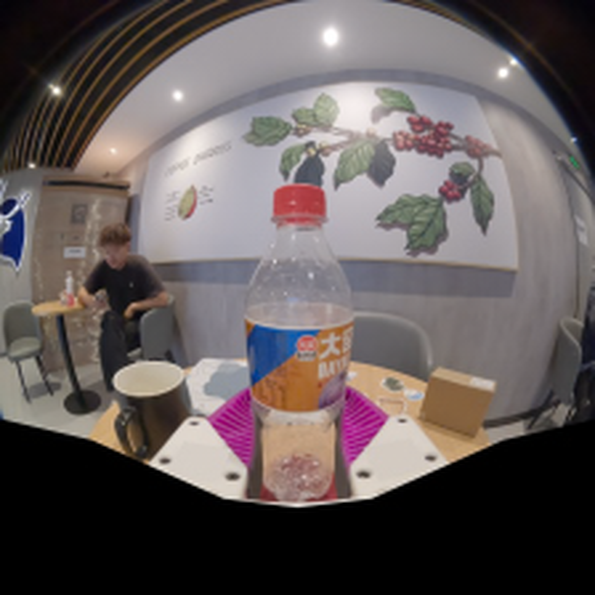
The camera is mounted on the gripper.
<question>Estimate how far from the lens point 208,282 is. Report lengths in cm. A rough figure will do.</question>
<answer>~158 centimeters</answer>
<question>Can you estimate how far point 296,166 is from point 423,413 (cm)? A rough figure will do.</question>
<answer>~131 centimeters</answer>
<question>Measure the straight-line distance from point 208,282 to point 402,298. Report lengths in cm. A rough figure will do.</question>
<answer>~127 centimeters</answer>
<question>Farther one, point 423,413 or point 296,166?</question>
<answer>point 296,166</answer>
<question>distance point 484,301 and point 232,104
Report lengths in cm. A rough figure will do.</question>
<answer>~219 centimeters</answer>
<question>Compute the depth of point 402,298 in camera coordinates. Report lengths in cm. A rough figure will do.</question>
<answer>~112 centimeters</answer>
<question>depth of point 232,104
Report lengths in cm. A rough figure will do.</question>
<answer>~130 centimeters</answer>
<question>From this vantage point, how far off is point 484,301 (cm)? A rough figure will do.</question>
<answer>~93 centimeters</answer>
